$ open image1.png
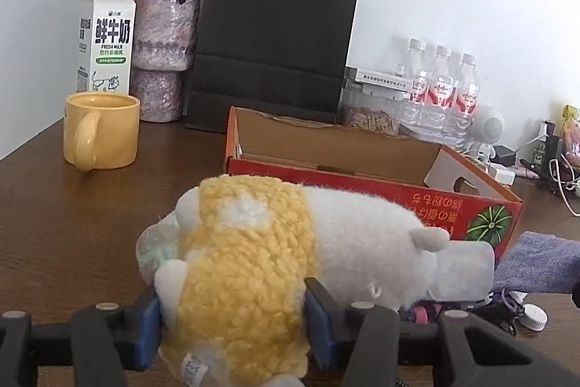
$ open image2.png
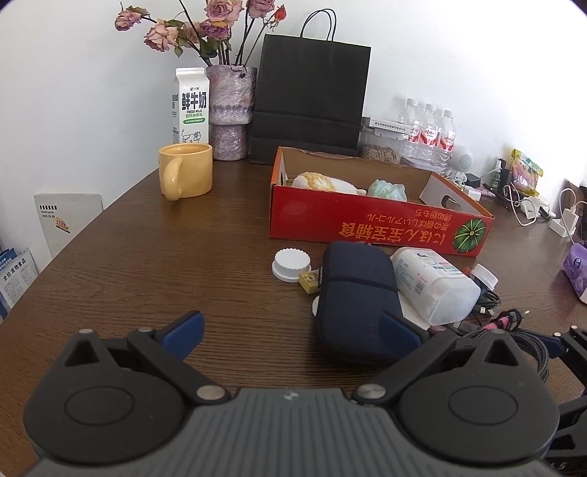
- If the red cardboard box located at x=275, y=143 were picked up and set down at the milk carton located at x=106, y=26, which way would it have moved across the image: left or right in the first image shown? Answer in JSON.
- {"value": "left"}
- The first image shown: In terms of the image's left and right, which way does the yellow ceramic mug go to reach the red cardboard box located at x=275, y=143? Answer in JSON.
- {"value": "right"}
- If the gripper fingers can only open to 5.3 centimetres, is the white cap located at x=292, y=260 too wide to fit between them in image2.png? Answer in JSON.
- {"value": false}
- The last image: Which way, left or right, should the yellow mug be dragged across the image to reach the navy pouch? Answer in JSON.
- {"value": "right"}
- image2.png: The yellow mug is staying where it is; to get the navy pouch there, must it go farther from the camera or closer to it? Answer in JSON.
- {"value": "farther"}
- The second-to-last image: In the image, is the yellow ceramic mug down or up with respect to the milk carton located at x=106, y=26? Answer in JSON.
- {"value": "down"}
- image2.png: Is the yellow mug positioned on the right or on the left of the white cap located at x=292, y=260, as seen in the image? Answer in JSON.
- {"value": "left"}
